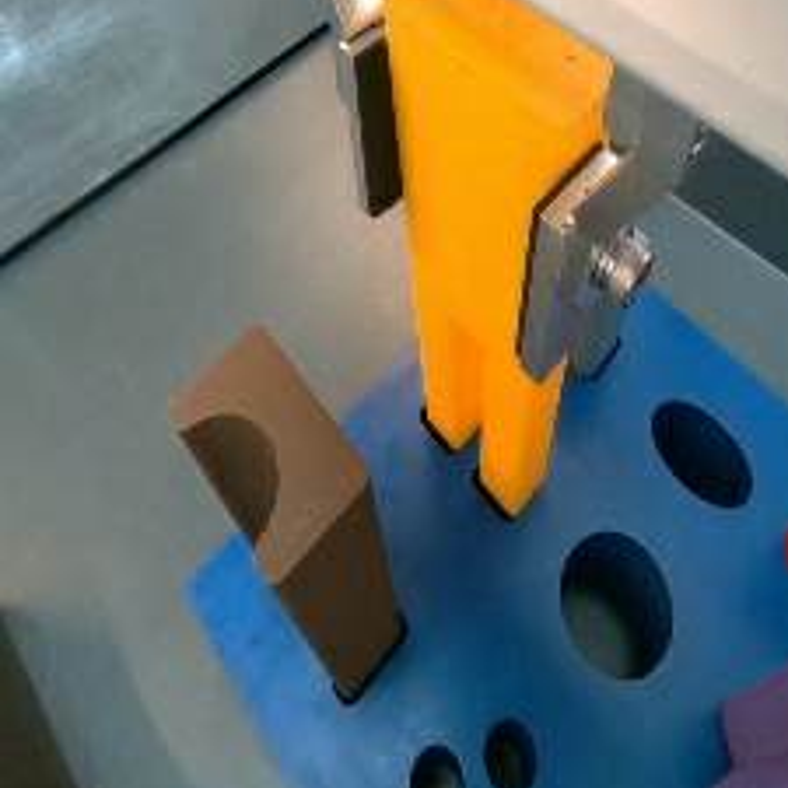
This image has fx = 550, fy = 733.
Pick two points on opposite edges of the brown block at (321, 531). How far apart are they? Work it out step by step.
True span ≈ 10.7 cm
Edge pixels: (218, 358), (392, 650)
Apparent span = √((392 − 218)² + (650 − 358)²) = 340 px
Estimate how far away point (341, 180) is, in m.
0.383
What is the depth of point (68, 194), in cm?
36.9
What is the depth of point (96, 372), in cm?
31.9
